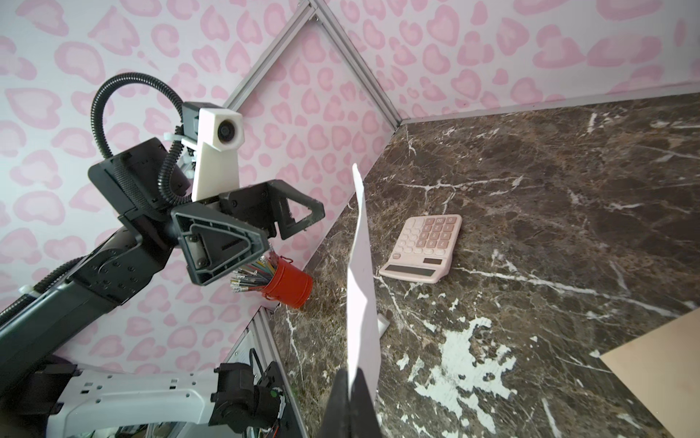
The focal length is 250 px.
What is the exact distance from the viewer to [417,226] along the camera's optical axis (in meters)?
0.491

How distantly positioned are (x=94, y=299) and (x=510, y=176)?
1.985 ft

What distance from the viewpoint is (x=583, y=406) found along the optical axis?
244mm

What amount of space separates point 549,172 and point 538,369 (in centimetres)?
27.4

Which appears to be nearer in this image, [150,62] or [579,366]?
[579,366]

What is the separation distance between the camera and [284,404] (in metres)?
0.495

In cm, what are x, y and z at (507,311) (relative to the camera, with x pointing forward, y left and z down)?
(32.9, -21.4, 11.5)

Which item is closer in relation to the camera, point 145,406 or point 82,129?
point 145,406

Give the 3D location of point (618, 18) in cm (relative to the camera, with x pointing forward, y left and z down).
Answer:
(33.5, -36.9, -25.8)

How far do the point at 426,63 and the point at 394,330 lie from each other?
56.9 cm

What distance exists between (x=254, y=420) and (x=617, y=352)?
0.528 m

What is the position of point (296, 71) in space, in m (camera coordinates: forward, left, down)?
(0.676, 0.142, -0.381)

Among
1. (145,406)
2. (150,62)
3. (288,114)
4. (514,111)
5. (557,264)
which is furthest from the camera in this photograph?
(288,114)

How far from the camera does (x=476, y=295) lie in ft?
1.200

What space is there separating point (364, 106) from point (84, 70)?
660 millimetres

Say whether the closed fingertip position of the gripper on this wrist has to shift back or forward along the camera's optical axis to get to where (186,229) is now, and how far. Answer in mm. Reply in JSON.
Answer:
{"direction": "forward", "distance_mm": 105}

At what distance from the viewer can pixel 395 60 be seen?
64.5 cm

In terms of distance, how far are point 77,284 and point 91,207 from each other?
0.411 meters

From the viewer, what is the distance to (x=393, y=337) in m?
0.420

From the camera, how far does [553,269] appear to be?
319mm

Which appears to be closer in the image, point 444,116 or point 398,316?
point 398,316

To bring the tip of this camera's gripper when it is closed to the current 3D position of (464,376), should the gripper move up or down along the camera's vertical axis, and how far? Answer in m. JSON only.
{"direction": "down", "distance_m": 0.143}

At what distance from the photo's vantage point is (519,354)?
0.297 metres

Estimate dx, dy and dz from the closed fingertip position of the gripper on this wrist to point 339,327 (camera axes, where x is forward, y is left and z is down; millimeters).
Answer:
(417, 16, 161)

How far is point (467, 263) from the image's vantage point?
400 millimetres

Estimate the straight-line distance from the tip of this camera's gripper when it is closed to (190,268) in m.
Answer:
0.175

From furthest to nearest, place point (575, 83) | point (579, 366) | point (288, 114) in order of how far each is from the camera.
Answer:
point (288, 114), point (575, 83), point (579, 366)
